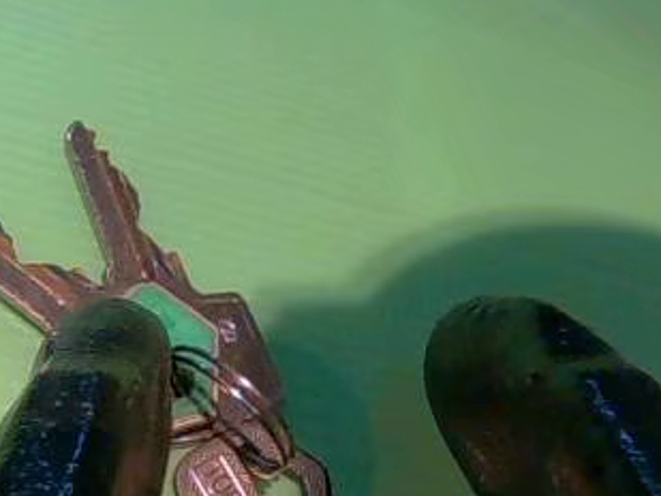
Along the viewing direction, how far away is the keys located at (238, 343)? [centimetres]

12.2 cm

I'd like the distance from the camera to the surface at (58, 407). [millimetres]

69 mm

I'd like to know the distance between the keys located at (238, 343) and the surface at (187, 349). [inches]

0.3 in

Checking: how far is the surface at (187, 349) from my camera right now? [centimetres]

11.8 cm

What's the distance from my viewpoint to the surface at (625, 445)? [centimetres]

7.0 cm

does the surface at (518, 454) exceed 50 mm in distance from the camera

Yes

